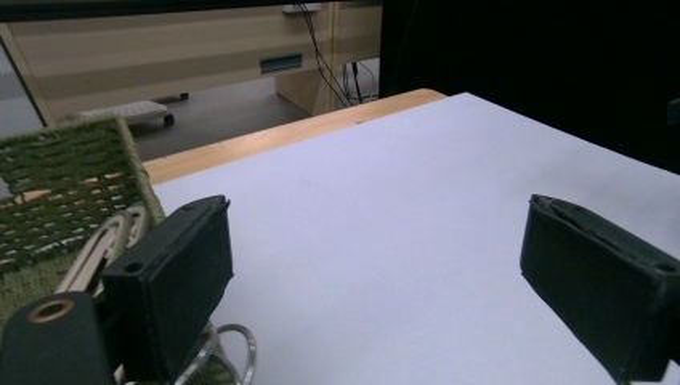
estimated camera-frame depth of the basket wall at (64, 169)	290mm
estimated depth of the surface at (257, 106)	2042mm
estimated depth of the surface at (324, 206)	399mm
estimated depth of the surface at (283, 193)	414mm
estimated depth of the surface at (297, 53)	1580mm
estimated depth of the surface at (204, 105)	2035mm
